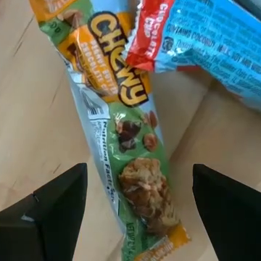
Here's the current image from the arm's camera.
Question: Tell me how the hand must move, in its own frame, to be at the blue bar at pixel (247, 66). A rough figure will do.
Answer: right: 32 millimeters, up: 50 millimeters, back: 17 millimeters

